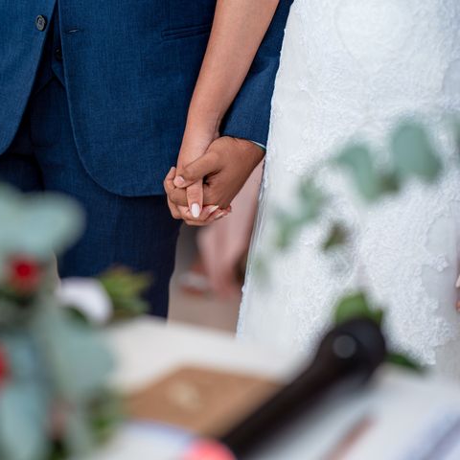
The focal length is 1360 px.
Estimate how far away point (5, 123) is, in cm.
221.1
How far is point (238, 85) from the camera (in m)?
2.191
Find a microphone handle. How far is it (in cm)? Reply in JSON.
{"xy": [288, 404], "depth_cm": 118.4}
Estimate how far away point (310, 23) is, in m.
1.958
